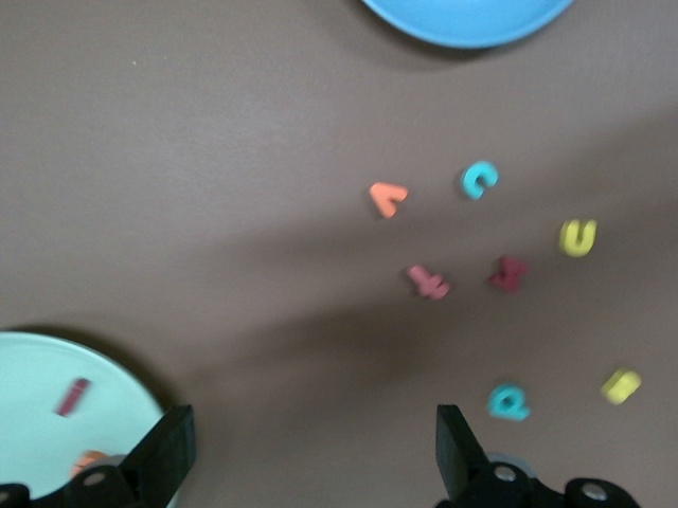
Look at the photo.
lateral and vertical gripper move to the blue plate seen at [456, 23]: right 9 centimeters and up 21 centimeters
lens-to-blue plate seen at [456, 23] distance: 27 centimeters
